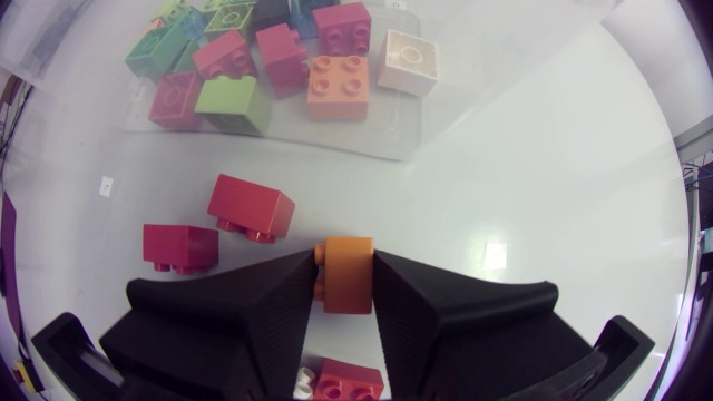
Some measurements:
Question: How far from point [242, 244] is point [302, 384] (inches)? Format: JSON
Answer: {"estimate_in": 3.2}

Question: Which is closer to the camera if you compare point [360, 371] and point [242, 244]? Format: JSON
Answer: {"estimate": "point [360, 371]"}

Question: camera to point [302, 384] distance pls
I need it in inches. Format: JSON
Answer: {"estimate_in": 3.6}

Question: What is the depth value of point [496, 244] (inches)? Format: JSON
Answer: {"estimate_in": 5.0}

